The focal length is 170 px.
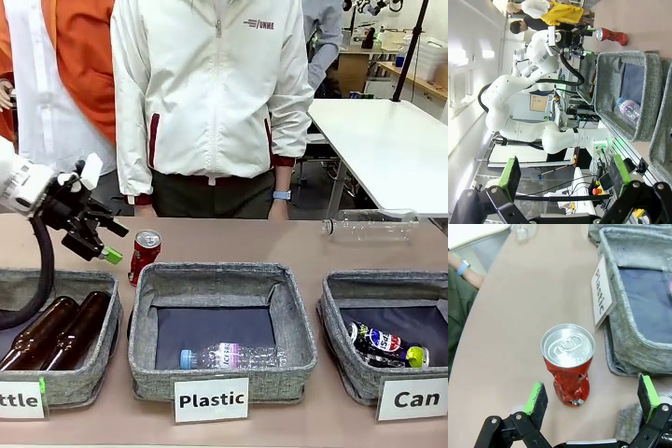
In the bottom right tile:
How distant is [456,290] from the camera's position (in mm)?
373

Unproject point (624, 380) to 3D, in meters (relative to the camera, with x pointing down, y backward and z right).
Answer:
(0.070, -0.247, 0.102)

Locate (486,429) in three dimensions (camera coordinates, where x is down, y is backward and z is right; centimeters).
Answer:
(5.7, -8.6, -4.5)

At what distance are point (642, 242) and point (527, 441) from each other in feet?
1.365

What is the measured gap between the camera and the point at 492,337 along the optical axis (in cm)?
32.6

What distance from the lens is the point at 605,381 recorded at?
25.1cm

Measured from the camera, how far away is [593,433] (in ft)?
0.706

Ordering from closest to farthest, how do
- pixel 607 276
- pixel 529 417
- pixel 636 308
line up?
pixel 529 417, pixel 607 276, pixel 636 308

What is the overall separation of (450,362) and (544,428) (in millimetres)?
298

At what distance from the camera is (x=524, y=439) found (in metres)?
0.078

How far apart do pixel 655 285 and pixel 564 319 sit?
0.725 ft

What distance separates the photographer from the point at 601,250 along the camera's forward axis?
0.950 feet

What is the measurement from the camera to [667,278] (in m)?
0.327

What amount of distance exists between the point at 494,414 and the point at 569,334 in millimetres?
197

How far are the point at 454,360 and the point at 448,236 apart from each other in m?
0.983

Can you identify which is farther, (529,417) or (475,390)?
(475,390)

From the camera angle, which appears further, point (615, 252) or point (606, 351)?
point (615, 252)

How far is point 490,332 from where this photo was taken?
33.4 cm

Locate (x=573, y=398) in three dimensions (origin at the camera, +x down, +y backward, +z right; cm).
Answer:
(8.1, -20.7, 1.8)

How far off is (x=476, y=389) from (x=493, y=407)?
53 millimetres

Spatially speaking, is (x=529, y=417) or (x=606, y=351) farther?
(x=606, y=351)

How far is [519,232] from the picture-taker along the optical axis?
0.458 meters

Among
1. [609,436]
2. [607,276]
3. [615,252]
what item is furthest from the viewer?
[615,252]
